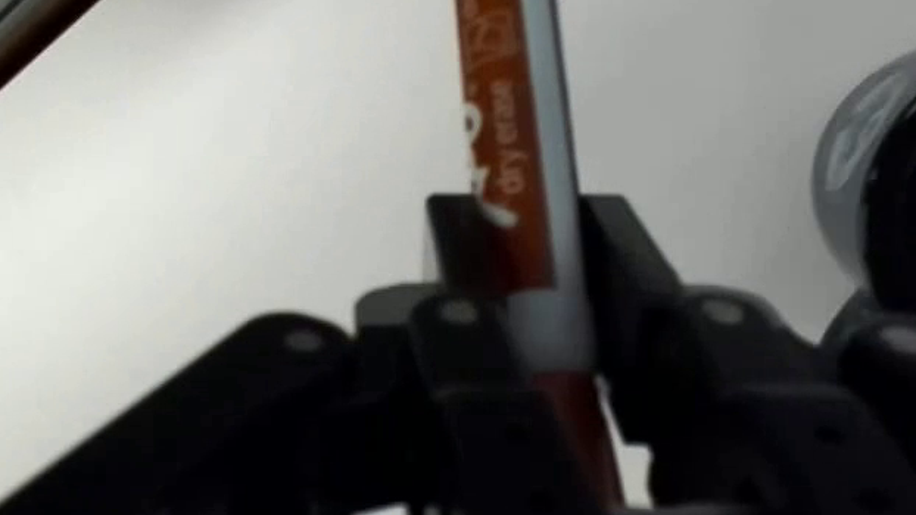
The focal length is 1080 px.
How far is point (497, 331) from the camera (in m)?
0.124
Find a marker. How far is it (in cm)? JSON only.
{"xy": [517, 127], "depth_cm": 16.1}
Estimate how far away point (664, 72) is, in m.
0.381
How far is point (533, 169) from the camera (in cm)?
15.8
